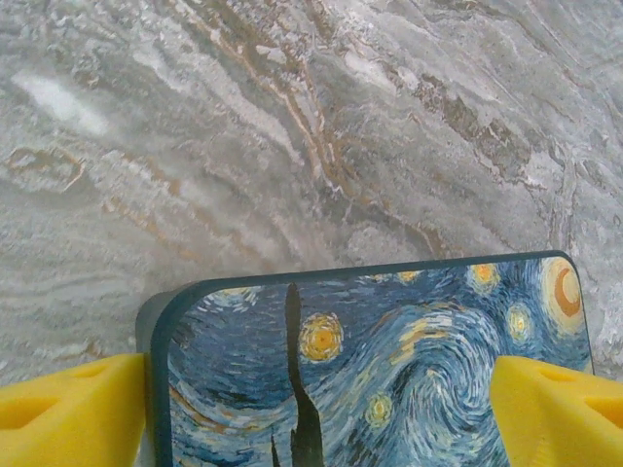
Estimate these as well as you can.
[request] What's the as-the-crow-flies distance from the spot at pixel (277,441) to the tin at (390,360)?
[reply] About 3.8 centimetres
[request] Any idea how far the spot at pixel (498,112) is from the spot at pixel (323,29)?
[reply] About 15.4 centimetres
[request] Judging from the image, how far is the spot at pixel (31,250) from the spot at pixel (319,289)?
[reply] About 10.5 centimetres
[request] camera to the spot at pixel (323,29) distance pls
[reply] About 21.1 centimetres
